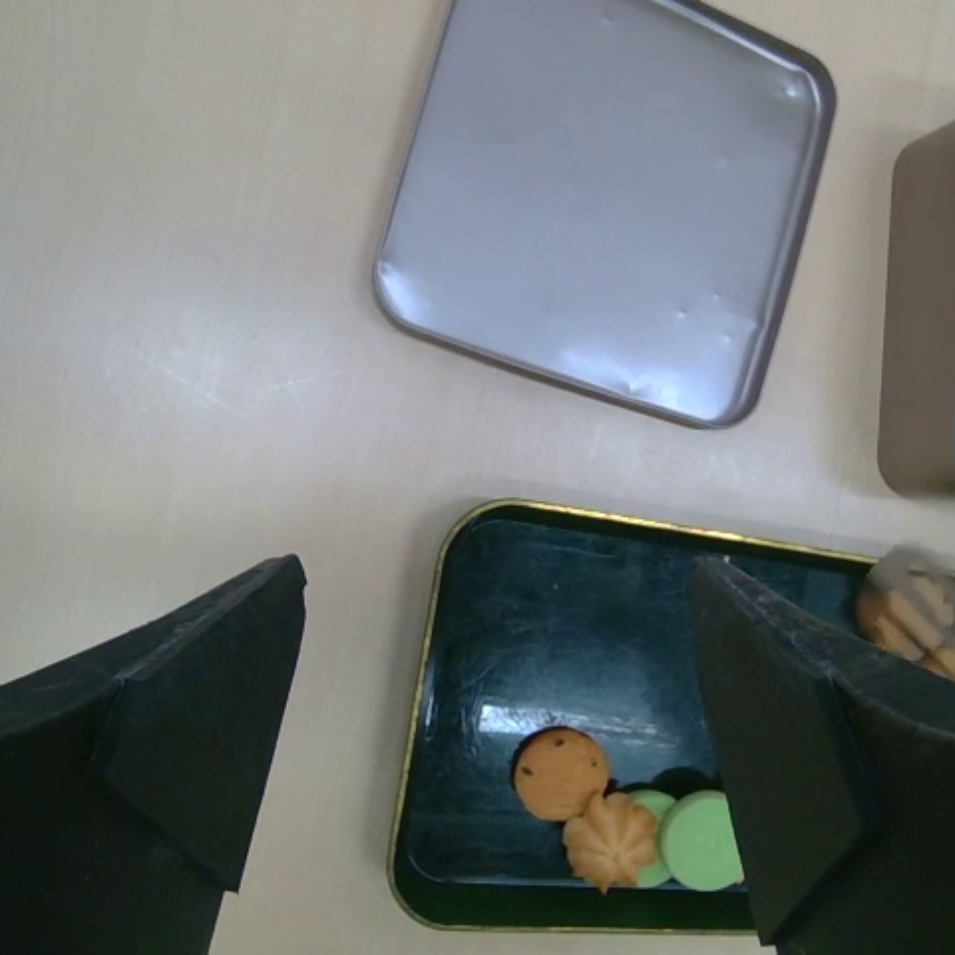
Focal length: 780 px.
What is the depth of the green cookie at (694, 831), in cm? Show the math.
True size ≈ 4.4 cm
Endpoints: (687, 797), (708, 890)
Apparent size = √((708 - 687)² + (890 - 797)²) = 95 px
Distance = focal length × true size / apparent size = 780 × 4.4 / 95 = 36.1 cm
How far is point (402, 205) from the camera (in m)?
0.325
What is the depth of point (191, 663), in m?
0.102
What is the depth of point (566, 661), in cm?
35.0
